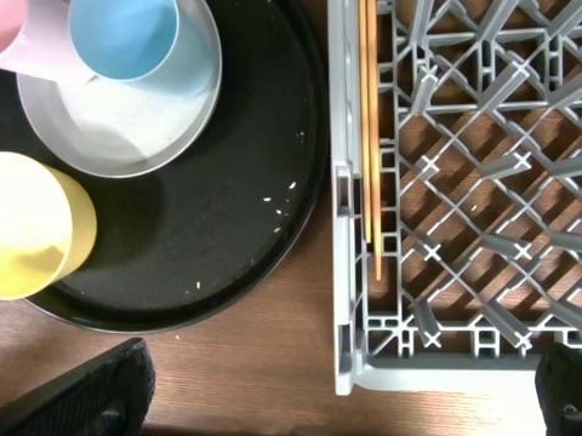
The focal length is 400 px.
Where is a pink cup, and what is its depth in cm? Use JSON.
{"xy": [22, 44], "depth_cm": 27.1}
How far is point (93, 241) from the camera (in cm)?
35.7
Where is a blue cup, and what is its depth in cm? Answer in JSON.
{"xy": [138, 41], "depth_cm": 28.5}
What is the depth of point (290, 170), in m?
0.335
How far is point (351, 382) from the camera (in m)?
0.239
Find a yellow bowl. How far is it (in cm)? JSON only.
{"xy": [24, 218], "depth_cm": 36.5}
